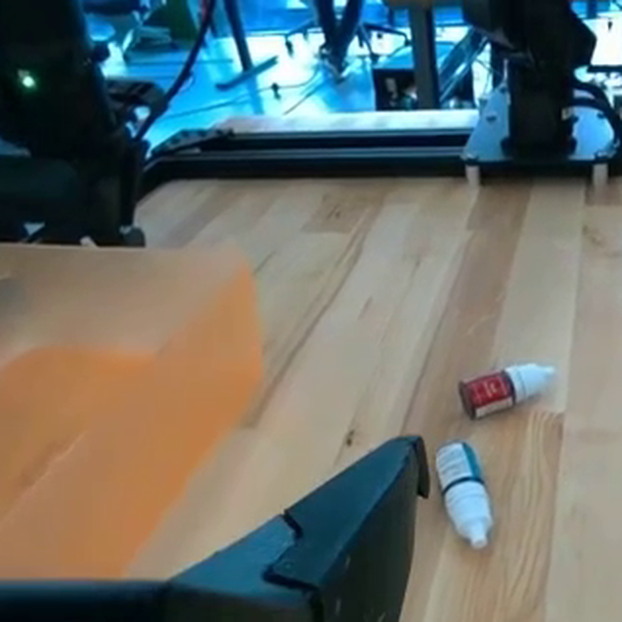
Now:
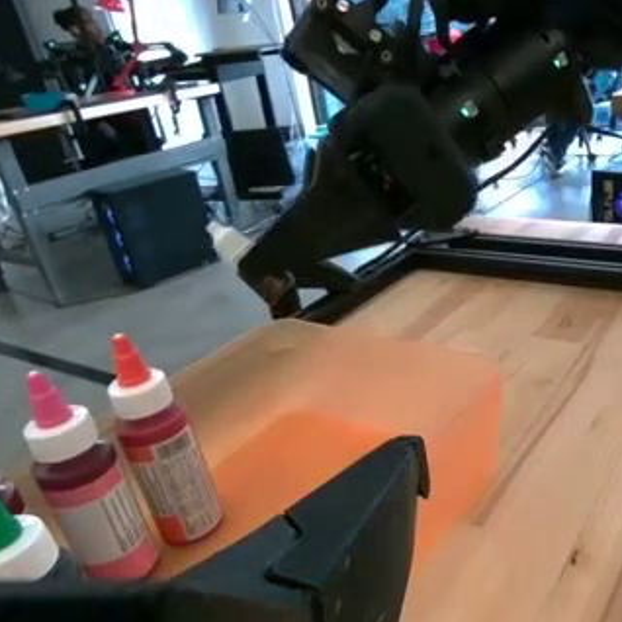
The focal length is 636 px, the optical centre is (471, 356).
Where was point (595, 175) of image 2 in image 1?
[376, 73]
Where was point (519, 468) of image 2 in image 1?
[291, 364]
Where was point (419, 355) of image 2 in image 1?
[157, 261]
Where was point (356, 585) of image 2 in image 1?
on the gripper
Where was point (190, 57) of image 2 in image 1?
out of view
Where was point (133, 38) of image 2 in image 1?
out of view
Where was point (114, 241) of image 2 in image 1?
out of view
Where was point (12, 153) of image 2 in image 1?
out of view
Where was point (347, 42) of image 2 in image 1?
moved
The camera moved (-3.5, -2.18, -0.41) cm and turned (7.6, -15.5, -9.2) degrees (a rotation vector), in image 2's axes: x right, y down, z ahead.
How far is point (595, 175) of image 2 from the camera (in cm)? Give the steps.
In image 1: (376, 73)
Lens distortion: small
With the camera's turn undone = (376, 73) rotated by (-7.6, 15.5, 9.2) degrees = (587, 170)
Disparity in x = 587 − 595 = -8 px, too small to triangulate
Estimated depth ≈ 245.4 cm
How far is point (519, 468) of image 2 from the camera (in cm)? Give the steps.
In image 1: (291, 364)
Lens distortion: small
With the camera's turn undone = (291, 364) rotated by (-7.6, 15.5, 9.2) degrees = (461, 433)
Disparity in x = 461 − 519 = -58 px
Pixels from centre = 461 − 471 = -10 px
Depth = (focal length × move right − pixels from centre × move ahead) / disparity = (636 × (-3.5) − (-10) × (-0.41)) / (-58) = (-2226 − 4.1) / (-58) = -2230.1 / (-58) = 38.4 cm
